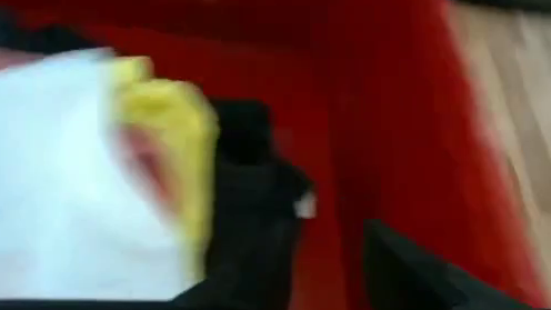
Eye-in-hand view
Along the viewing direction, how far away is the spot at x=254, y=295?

Maybe 6.0 cm.

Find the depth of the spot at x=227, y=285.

I'd estimate 6.4 cm.

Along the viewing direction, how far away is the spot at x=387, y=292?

Maybe 8.0 cm.

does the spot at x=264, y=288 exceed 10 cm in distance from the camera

No.

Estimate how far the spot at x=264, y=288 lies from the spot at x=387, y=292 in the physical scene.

It's about 3.4 cm.

